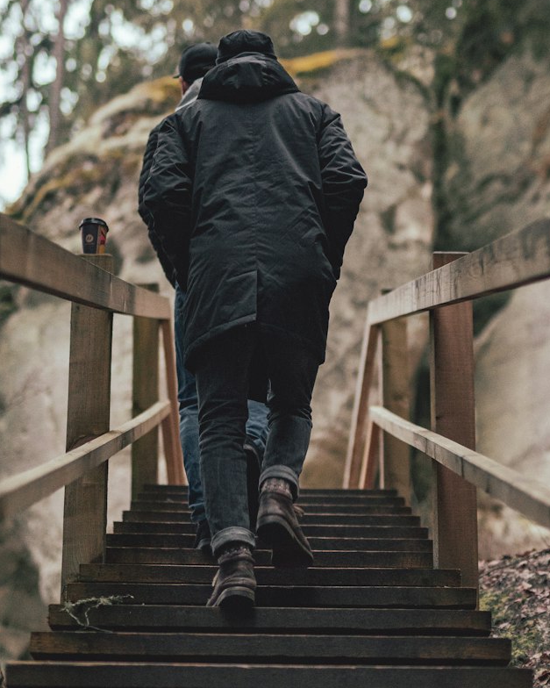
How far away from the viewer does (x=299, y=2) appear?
16.1m

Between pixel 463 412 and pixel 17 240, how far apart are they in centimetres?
197

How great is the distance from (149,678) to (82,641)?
0.38 metres

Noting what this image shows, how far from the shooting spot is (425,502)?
11620 mm

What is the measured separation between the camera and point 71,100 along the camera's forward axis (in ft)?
65.7

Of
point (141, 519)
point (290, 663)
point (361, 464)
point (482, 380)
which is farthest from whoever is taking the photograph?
point (482, 380)

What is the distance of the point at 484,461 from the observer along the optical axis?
291cm

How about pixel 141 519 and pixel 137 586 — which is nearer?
pixel 137 586

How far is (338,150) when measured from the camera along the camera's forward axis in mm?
3550

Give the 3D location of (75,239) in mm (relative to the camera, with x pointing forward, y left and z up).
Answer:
(10695, 2186, 1148)

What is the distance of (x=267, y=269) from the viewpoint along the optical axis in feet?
10.7

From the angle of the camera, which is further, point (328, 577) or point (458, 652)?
point (328, 577)

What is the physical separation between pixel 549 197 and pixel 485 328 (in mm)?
1689

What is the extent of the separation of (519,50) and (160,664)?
10901 millimetres

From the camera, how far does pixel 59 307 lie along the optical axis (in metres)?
10.3

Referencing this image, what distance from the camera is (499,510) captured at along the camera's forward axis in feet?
32.1

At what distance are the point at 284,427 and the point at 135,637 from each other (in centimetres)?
93

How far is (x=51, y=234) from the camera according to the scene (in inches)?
423

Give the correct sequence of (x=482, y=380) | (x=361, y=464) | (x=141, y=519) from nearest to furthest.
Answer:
(x=141, y=519) → (x=361, y=464) → (x=482, y=380)

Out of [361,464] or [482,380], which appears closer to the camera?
[361,464]

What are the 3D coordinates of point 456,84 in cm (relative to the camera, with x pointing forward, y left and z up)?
(1293, -243, 346)

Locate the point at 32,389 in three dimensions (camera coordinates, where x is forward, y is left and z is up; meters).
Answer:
(9.86, 2.43, -0.45)

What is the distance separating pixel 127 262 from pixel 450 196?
4.28m
